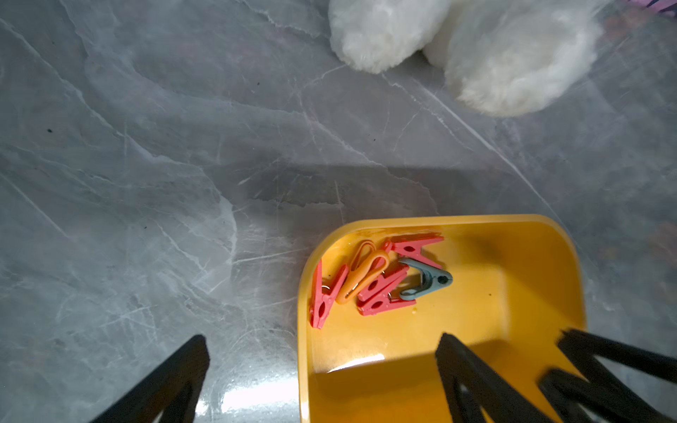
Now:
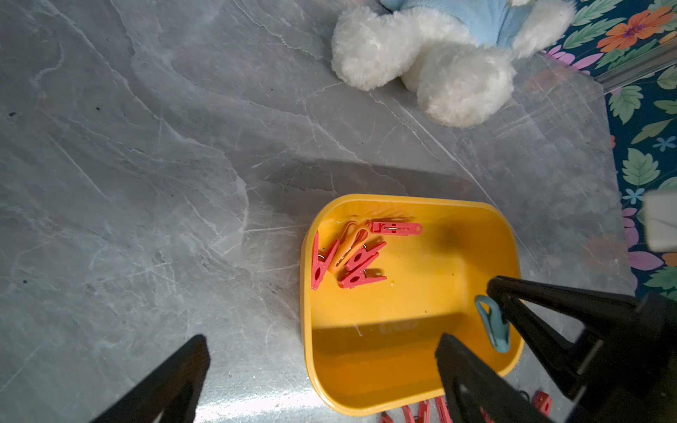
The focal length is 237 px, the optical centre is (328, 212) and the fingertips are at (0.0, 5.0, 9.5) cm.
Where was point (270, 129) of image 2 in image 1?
[258, 134]
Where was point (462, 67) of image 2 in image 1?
[515, 32]
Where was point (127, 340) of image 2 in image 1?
[105, 398]
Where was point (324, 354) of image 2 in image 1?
[331, 401]
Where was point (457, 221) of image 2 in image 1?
[498, 232]
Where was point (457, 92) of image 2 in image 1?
[505, 70]
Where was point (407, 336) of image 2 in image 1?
[433, 372]
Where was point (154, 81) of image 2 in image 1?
[114, 88]
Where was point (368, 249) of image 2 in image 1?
[386, 275]
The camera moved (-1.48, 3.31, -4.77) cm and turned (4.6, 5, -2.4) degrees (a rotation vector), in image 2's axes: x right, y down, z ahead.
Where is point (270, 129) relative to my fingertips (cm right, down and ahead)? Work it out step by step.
Match in image 1: (258, 134)
Lens distortion: small
Without the rotation = (258, 134) rotated by (-4.6, -5, 2.4) degrees = (240, 149)
Shift in x = 240 - 270 = -30 px
Pixels from centre = 240 - 328 = -88 px
Depth = (focal length × move right - pixels from centre × move ahead) / shift = (237 × (-1.48) - (-88) × (-4.77)) / (-30) = (-350.76 - 419.76) / (-30) = -770.52 / (-30) = 25.7 cm
Right of the camera ≈ -6.3 cm
Down from the camera ≈ -8.5 cm
Offset = (right, down, depth) - fingertips = (-6.3, -8.5, 25.7) - (0.0, 5.0, 9.5) = (-6.3, -13.5, 16.2) cm
Would the fingertips close on that exact spot? no
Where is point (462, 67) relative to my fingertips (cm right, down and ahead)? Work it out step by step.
Match in image 1: (515, 32)
Lens distortion: small
Without the rotation = (515, 32) rotated by (-4.6, -5, 2.4) degrees = (481, 76)
Shift in x = 481 - 462 = 19 px
Pixels from centre = 481 - 328 = 153 px
Depth = (focal length × move right - pixels from centre × move ahead) / shift = (237 × (-1.48) - 153 × (-4.77)) / 19 = (-350.76 - (-729.81)) / 19 = 379.05 / 19 = 19.9 cm
Right of the camera ≈ 11.4 cm
Down from the camera ≈ -11.5 cm
Offset = (right, down, depth) - fingertips = (11.4, -11.5, 19.9) - (0.0, 5.0, 9.5) = (11.4, -16.5, 10.4) cm
Would the fingertips close on that exact spot? no
